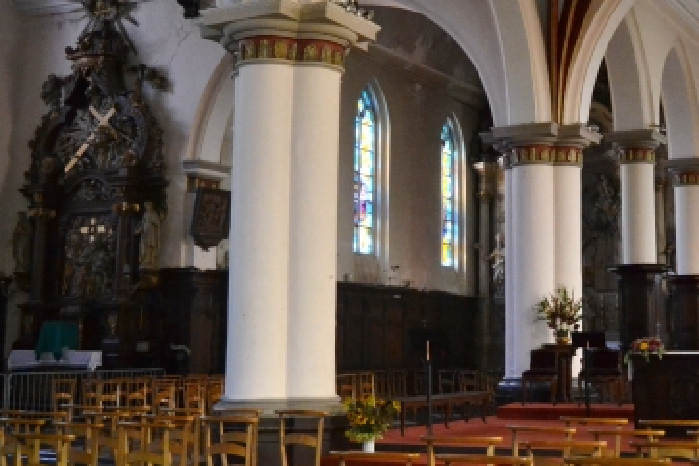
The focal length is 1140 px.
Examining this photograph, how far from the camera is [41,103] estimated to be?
21.7m

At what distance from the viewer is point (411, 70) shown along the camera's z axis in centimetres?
2568

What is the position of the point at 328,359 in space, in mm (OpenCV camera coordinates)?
(-189, 1198, 11093)

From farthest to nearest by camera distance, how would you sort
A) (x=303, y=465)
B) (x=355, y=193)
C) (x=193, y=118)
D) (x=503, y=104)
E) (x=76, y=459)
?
(x=355, y=193)
(x=193, y=118)
(x=503, y=104)
(x=303, y=465)
(x=76, y=459)

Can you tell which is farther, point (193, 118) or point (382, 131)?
point (382, 131)

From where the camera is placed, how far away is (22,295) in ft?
69.4

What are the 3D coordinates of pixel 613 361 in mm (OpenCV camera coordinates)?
(3748, 1831, 16066)

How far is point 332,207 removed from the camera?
11.1 m

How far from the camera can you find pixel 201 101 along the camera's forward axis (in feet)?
65.5

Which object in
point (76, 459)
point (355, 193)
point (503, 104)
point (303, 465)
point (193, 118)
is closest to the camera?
point (76, 459)

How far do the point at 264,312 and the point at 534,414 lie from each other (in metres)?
5.54

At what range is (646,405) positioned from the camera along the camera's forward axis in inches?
458

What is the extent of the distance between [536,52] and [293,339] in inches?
289

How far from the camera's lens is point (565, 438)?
7.11 m

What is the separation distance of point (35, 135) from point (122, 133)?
6.05 ft

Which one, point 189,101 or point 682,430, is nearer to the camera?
point 682,430

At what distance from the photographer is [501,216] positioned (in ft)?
89.5

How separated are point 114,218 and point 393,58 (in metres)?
7.53

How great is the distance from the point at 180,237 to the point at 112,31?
389 centimetres

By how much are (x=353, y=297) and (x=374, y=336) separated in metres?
1.08

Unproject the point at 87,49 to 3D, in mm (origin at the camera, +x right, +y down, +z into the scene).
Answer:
(-4542, -3229, 20468)

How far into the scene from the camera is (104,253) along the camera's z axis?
20513 millimetres

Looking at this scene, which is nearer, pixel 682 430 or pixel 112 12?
pixel 682 430
